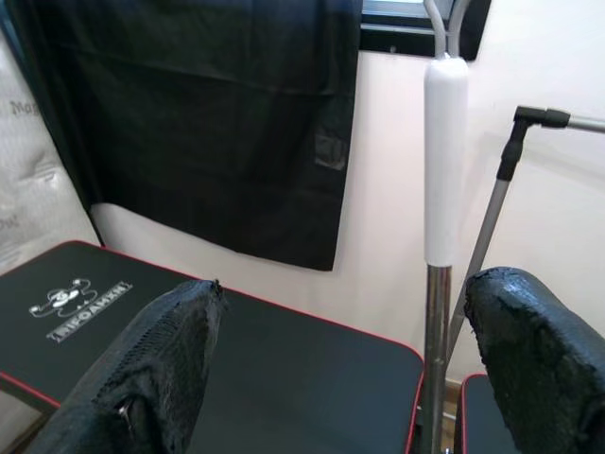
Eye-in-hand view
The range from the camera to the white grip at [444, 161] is 21.7 cm.
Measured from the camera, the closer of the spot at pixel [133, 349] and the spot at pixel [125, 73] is the spot at pixel [133, 349].
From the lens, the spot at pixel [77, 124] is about 86.8 cm away.
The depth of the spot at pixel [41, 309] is 56.4 cm.
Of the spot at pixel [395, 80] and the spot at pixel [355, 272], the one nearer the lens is the spot at pixel [395, 80].
